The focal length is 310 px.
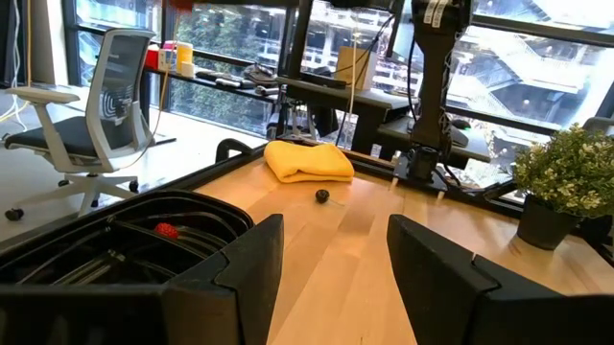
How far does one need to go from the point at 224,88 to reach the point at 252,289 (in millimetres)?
2321

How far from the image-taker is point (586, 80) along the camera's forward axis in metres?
2.728

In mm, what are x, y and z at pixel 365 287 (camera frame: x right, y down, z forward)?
(65, 132, 365)

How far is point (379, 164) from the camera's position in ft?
2.724

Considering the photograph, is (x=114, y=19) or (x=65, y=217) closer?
(x=65, y=217)

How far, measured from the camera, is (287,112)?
213.6 cm

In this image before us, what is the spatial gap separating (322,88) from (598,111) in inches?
118.46

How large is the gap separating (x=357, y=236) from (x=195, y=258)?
250 mm

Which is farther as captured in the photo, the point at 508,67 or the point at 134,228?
the point at 508,67

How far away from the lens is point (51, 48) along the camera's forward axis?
3.433 meters

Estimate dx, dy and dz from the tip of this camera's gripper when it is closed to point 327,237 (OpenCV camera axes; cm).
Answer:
(1.6, 7.1, 34.5)

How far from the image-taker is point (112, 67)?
4.891 ft

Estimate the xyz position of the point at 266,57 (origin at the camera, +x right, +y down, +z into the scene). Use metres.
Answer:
(-0.455, -1.230, 3.236)

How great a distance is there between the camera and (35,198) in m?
1.822

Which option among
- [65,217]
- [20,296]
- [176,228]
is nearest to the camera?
[20,296]

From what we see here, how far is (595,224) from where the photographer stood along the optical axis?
0.675 metres

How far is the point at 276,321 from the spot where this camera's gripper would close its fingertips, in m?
0.222

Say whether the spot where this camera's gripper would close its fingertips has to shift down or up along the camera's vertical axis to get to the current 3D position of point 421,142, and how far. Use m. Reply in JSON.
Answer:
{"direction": "up", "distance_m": 0.093}

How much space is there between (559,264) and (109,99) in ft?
6.097

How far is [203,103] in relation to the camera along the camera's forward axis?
3392mm

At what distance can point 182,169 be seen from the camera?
262.5cm

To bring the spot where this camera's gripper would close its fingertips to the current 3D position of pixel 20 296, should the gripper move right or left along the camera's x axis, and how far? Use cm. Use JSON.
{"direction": "left", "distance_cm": 4.4}

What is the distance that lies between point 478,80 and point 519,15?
24.15 inches

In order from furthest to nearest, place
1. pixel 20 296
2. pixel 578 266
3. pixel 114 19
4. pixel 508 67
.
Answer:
pixel 114 19
pixel 508 67
pixel 578 266
pixel 20 296

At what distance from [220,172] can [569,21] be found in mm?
3443

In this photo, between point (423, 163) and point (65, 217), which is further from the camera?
point (65, 217)

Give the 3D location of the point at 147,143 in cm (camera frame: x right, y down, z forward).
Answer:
(-100.6, -20.0, 191.2)
